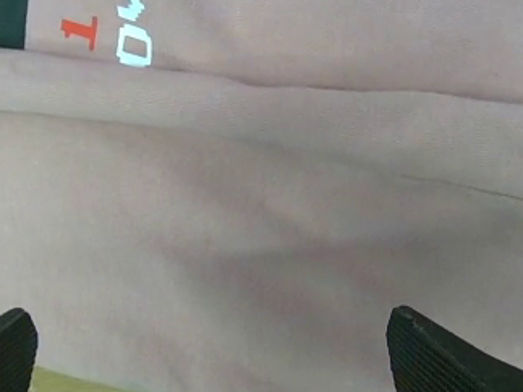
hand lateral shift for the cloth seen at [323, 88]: right: 1.3 inches
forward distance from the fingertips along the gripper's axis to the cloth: 2.7 inches
